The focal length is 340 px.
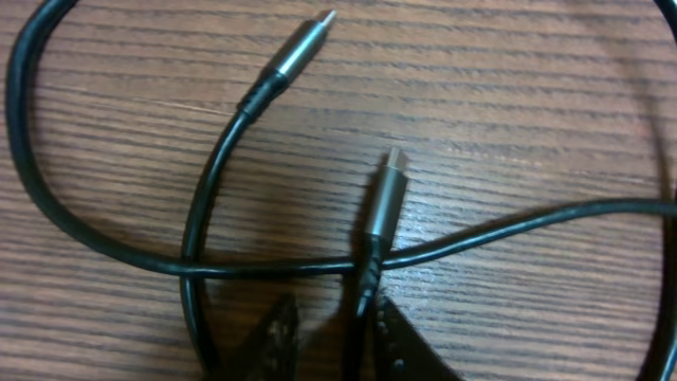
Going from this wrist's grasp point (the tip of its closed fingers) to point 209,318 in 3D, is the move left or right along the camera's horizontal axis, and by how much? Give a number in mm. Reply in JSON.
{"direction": "left", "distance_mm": 36}

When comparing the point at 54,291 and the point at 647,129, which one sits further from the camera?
the point at 647,129

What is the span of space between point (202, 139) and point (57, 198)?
0.147 ft

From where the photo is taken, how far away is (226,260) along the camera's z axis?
0.100 meters

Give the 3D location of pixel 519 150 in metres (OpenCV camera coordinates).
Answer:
(0.059, -0.013, 0.112)

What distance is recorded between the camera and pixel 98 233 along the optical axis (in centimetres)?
9.8

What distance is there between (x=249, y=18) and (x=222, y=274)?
8.3 centimetres

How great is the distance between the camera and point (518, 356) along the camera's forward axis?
0.332 feet

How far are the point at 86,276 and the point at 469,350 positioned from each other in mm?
113

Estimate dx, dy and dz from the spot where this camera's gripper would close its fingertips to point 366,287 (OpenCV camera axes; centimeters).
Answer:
(0.8, -0.7, 0.1)

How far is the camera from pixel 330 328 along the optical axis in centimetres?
9.9

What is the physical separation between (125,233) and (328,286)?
0.061 metres

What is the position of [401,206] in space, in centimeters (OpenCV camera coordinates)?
(1.8, 0.5, 10.3)

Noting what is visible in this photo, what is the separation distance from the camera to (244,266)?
0.098 meters

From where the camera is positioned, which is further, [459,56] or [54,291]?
[459,56]

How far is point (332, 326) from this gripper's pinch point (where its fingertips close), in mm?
7

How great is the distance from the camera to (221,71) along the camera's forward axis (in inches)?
4.34

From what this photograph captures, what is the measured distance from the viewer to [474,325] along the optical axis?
10.2cm

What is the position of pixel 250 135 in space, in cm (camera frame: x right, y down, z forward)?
(-2.8, -1.7, 10.7)

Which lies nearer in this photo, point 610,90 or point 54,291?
point 54,291

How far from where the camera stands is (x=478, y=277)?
0.104 meters

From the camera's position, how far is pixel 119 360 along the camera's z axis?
0.094 m

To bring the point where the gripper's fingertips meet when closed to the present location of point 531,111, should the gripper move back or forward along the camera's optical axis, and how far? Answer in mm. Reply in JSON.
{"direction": "forward", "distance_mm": 20}

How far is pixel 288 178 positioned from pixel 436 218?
0.155 ft
